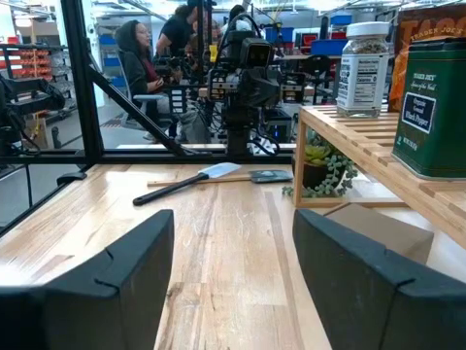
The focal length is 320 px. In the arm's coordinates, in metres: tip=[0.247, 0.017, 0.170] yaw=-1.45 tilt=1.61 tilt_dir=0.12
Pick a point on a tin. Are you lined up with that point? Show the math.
Tin: pixel (445, 102)
Going straight down, the gripper lands: below the image
Offset right in the image ≈ 0.127 m
Offset up in the image ≈ 0.086 m
Image right, in the arm's axes = (cos(yaw), sin(yaw)) = (cos(-1.45), sin(-1.45)) = (0.121, -0.993)
Image up, in the arm's axes = (-sin(yaw), cos(yaw)) = (0.993, 0.121)
Move = offset right × image right + offset up × image up = 0.127 × (0.121, -0.993) + 0.086 × (0.993, 0.121) = (0.101, -0.116) m
Target = tip + move = (0.247, 0.017) + (0.101, -0.116) = (0.348, -0.099) m
Length of the move = √(0.101² + (-0.116)²) = 0.154 m
Lined up (within 0.02 m)? 0.154 ≥ 0.02, so no
